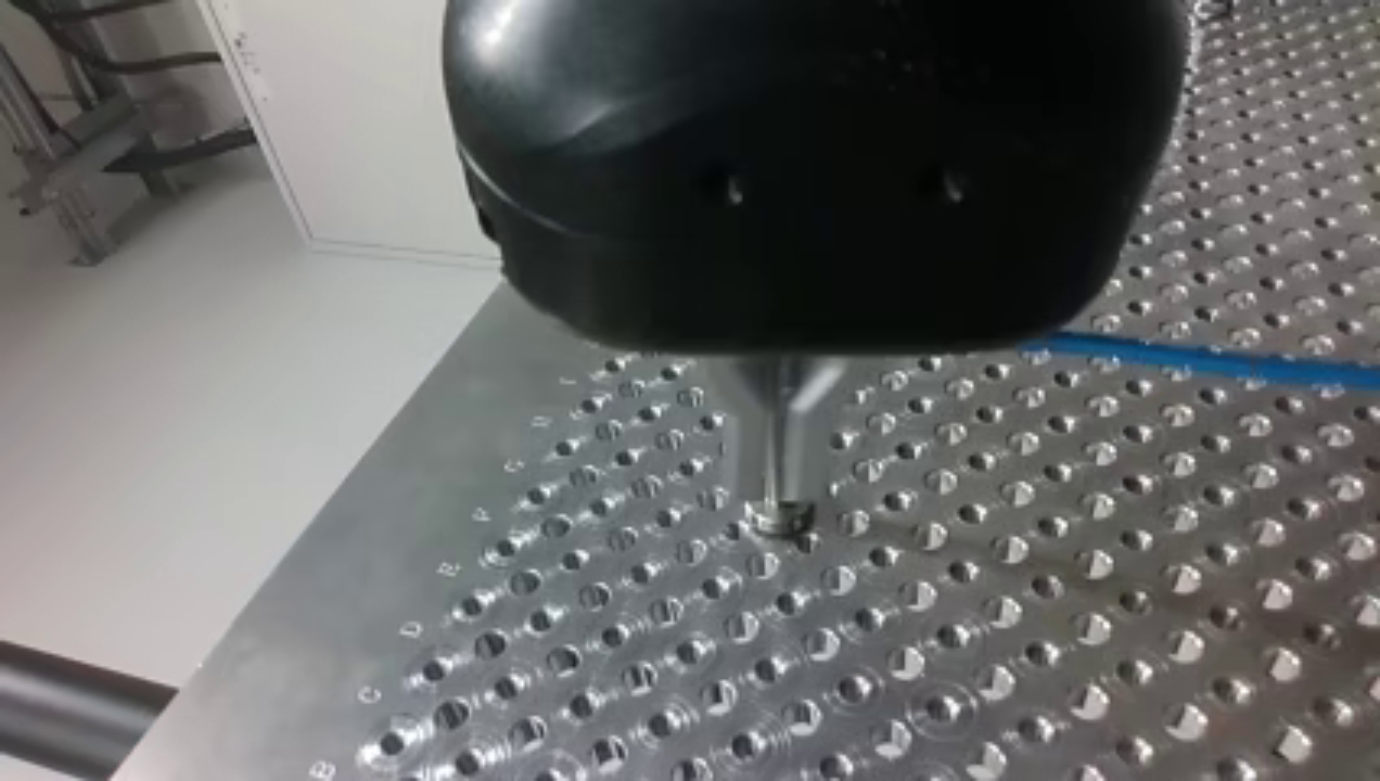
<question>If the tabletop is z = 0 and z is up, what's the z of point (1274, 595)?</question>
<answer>About 0.0 inches.</answer>
